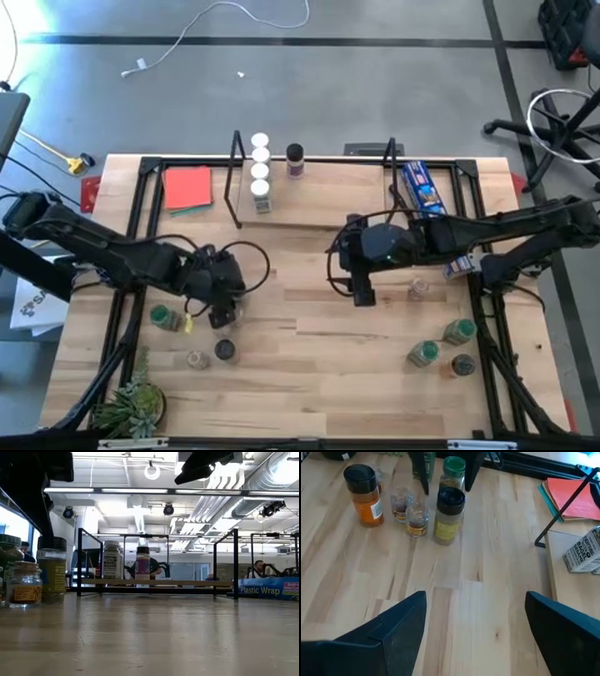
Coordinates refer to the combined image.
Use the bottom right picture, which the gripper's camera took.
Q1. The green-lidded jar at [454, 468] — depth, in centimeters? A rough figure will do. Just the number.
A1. 34

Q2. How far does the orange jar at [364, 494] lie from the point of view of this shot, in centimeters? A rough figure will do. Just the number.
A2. 32

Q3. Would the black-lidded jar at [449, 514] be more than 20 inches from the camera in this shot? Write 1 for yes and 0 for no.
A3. 0

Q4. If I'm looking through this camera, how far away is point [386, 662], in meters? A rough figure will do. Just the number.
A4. 0.06

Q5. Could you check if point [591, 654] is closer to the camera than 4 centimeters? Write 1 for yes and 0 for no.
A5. 0

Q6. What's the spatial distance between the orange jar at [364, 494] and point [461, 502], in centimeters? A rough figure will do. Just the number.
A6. 15

